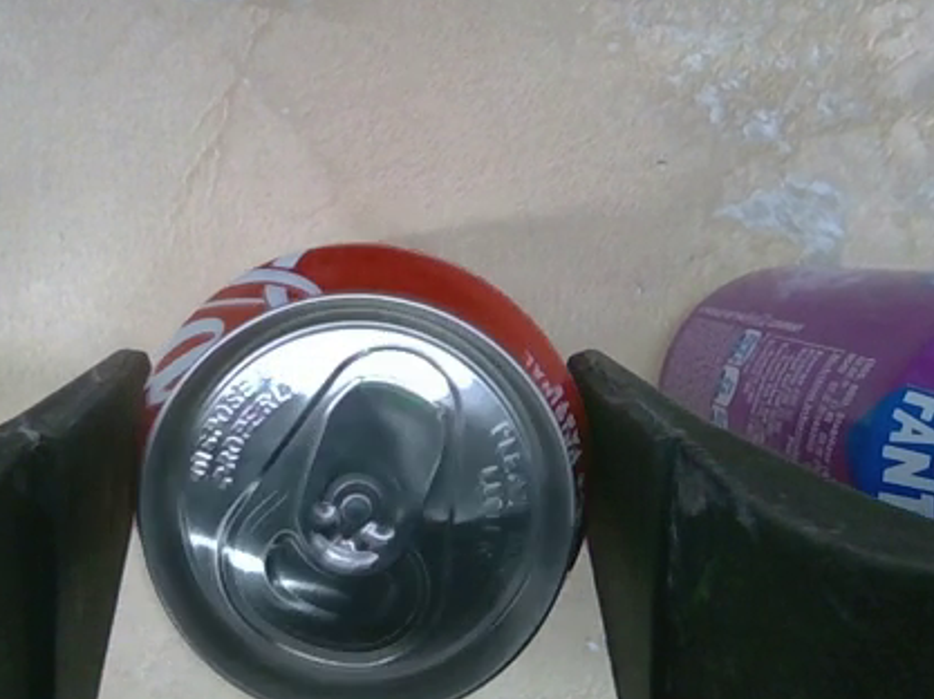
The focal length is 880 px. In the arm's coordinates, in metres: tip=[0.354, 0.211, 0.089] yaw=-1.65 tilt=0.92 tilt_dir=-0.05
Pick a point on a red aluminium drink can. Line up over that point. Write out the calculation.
Red aluminium drink can: at (359, 496)
Going straight down, the gripper lands at: (359, 371)
Gap right in the picture ≈ 0.002 m
Gap up in the picture ≈ -0.012 m
Picture right, in the arm's axes = (cos(yaw), sin(yaw)) = (cos(-1.65), sin(-1.65)) = (-0.079, -0.997)
Picture up, in the arm's axes = (-sin(yaw), cos(yaw)) = (0.997, -0.079)
Move = gap right × picture right + gap up × picture up = 0.002 × (-0.079, -0.997) + (-0.012) × (0.997, -0.079) = (-0.012, -0.001) m
New position = tip + move = (0.354, 0.211) + (-0.012, -0.001) = (0.342, 0.210) m
Length of the move = √((-0.012)² + (-0.001)²) = 0.012 m
Lined up already (within 0.02 m)? 0.012 < 0.02, so yes
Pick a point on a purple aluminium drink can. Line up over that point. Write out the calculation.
Purple aluminium drink can: at (917, 388)
Going straight down, the gripper lands at: (359, 371)
Gap right in the picture ≈ 0.079 m
Gap up in the picture ≈ -0.001 m
Picture right, in the arm's axes = (cos(yaw), sin(yaw)) = (cos(-1.65), sin(-1.65)) = (-0.079, -0.997)
Picture up, in the arm's axes = (-sin(yaw), cos(yaw)) = (0.997, -0.079)
Move = gap right × picture right + gap up × picture up = 0.079 × (-0.079, -0.997) + (-0.001) × (0.997, -0.079) = (-0.007, -0.079) m
New position = tip + move = (0.354, 0.211) + (-0.007, -0.079) = (0.347, 0.132) m
Length of the move = √((-0.007)² + (-0.079)²) = 0.079 m
Lined up already (within 0.02 m)? 0.079 ≥ 0.02, so no
